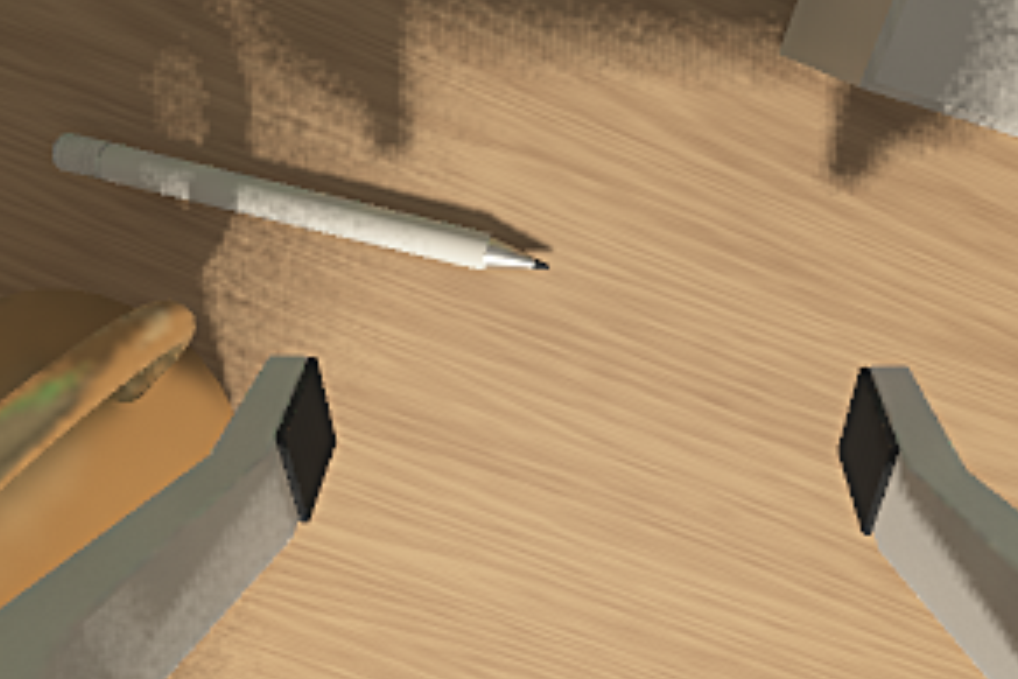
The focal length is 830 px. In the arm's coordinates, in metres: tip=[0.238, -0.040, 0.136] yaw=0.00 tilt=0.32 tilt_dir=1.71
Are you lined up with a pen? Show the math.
Pen: pixel (288, 204)
Going straight down, the gripper lands at: (600, 288)
Offset right in the image ≈ -0.070 m
Offset up in the image ≈ 0.020 m
Image right, in the arm's axes = (cos(yaw), sin(yaw)) = (cos(0.00), sin(0.00)) = (1.000, 0.000)
Image up, in the arm's axes = (-sin(yaw), cos(yaw)) = (0.000, 1.000)
Move = offset right * image right + offset up * image up = -0.070 * (1.000, 0.000) + 0.020 * (0.000, 1.000) = (-0.070, 0.020) m
Target = tip + move = (0.238, -0.040) + (-0.070, 0.020) = (0.168, -0.020) m
Length of the move = sqrt((-0.070)^2 + 0.020^2) = 0.073 m
Lined up (within 0.02 m)? 0.073 >= 0.02, so no
